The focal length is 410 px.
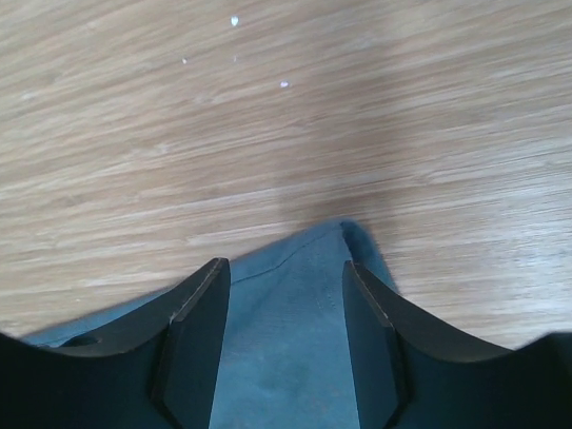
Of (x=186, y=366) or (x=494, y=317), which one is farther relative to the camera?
(x=494, y=317)

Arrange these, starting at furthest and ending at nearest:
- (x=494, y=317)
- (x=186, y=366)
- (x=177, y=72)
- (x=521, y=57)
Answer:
1. (x=177, y=72)
2. (x=494, y=317)
3. (x=521, y=57)
4. (x=186, y=366)

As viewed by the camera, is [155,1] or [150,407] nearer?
[150,407]

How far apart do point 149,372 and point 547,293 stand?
0.558 feet

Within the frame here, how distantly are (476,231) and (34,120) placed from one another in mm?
244

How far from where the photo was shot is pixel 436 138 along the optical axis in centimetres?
17.3

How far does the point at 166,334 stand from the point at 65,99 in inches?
7.88

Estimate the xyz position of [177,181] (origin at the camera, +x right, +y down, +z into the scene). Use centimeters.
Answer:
(-5.7, -1.7, 21.7)

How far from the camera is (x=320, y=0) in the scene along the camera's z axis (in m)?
0.18

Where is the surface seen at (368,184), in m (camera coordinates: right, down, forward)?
(0.037, -0.013, 0.186)

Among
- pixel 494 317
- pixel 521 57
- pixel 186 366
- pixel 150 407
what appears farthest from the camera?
pixel 494 317

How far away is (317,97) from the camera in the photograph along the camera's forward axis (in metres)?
0.18

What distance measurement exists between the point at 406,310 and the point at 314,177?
10.8cm

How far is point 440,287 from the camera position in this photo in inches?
7.31

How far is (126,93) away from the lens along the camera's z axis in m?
0.22

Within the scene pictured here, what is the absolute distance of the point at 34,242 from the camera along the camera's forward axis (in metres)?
0.26

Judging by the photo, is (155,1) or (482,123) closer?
(482,123)

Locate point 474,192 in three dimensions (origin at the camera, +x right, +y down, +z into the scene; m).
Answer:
(0.080, -0.009, 0.173)

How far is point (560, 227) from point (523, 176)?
0.085 feet

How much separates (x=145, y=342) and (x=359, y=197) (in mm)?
136

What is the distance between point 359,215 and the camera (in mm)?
191

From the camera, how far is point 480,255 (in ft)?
0.58

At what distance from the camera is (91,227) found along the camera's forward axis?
0.24 metres
